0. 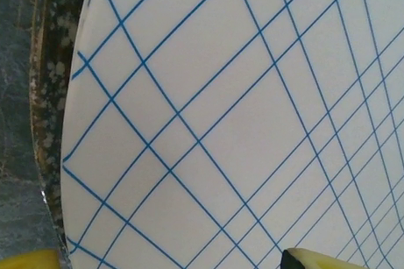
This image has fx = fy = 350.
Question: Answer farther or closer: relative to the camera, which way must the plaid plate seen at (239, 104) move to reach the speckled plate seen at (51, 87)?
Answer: closer

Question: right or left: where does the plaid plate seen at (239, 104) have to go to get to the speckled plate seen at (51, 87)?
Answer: left

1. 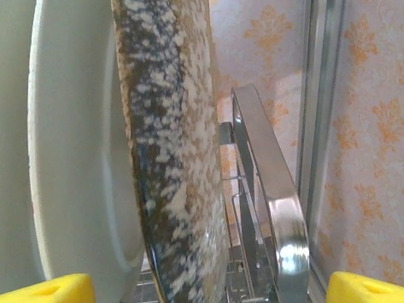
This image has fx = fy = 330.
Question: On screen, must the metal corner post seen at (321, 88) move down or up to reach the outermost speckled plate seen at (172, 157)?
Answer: down

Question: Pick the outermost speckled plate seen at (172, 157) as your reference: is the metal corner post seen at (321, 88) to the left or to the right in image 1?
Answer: right

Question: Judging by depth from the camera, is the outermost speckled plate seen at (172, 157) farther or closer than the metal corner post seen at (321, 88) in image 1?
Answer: closer

